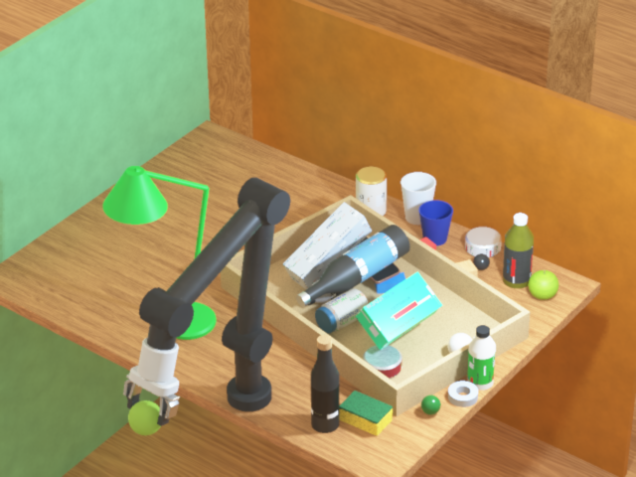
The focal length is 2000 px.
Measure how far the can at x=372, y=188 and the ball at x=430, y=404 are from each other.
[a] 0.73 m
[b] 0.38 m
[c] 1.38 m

[a]

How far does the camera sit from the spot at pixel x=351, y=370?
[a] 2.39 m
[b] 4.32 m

[b]

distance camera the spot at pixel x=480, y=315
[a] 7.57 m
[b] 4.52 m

[b]

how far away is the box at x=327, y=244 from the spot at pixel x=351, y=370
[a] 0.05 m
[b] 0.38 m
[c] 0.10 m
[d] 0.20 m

[b]

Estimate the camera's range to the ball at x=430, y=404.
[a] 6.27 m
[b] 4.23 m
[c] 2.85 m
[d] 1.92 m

[b]

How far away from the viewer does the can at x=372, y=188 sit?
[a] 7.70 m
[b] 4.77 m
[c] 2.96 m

[b]

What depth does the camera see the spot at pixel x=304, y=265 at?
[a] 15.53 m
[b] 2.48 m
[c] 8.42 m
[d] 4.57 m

[d]

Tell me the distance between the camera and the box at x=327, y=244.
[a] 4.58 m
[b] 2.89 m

[a]

